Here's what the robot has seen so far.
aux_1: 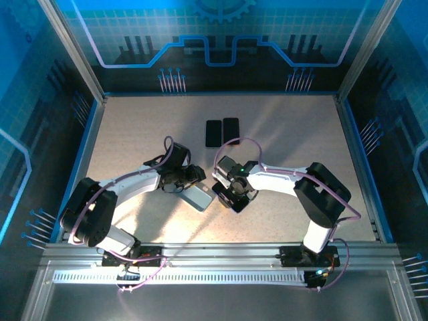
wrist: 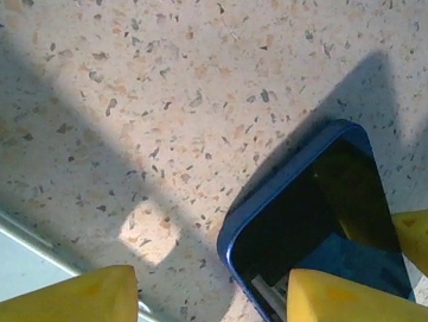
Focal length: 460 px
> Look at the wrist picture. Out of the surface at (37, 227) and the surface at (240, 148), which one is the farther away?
The surface at (240, 148), it's more distant.
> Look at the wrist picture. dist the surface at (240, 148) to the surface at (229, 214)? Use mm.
Approximately 24 millimeters.
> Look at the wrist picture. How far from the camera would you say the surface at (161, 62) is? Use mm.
Roughly 126 millimeters from the viewpoint.
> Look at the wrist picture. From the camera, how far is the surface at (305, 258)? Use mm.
The camera is 177 millimeters from the surface at (305, 258).
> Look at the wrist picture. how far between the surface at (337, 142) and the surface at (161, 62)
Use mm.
Roughly 76 millimeters in a straight line.
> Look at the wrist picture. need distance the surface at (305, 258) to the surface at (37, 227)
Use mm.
Approximately 100 millimeters.
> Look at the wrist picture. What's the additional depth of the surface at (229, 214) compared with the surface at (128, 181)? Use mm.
Roughly 28 millimeters farther from the camera.
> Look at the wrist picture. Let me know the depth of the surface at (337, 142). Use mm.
About 169 millimeters.
